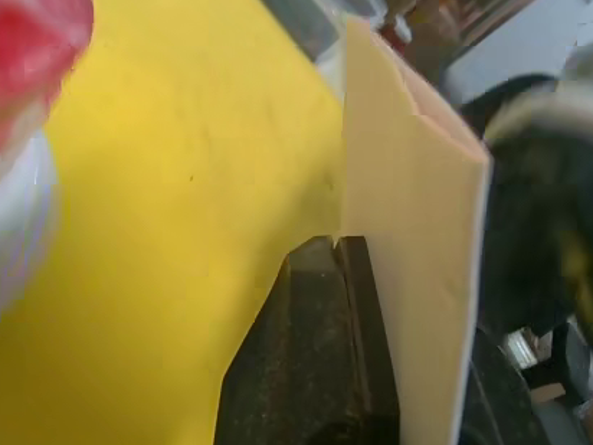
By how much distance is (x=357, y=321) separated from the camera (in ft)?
0.217

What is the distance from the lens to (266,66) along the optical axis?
0.341 m

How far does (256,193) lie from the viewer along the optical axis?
24.9 cm

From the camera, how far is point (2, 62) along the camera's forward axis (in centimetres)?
9.2

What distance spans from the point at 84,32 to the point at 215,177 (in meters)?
0.122

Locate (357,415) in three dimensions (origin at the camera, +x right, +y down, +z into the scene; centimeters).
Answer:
(0.6, 1.9, 5.8)

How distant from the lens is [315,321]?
0.219 ft

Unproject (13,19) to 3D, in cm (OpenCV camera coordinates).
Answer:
(-4.6, -3.3, 9.3)

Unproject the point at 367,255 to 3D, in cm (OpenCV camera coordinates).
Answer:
(0.9, 0.4, 7.5)

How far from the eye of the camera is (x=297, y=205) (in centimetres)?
26.8

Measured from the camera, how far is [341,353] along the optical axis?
0.207 feet

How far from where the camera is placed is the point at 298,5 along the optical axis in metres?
0.425

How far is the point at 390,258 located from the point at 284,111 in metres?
0.263

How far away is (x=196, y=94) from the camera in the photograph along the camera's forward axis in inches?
10.19

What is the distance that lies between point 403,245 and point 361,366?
0.014 metres

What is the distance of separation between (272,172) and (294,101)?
0.272ft

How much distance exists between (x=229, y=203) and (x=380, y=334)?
17.1cm

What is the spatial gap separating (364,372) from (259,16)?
14.05 inches
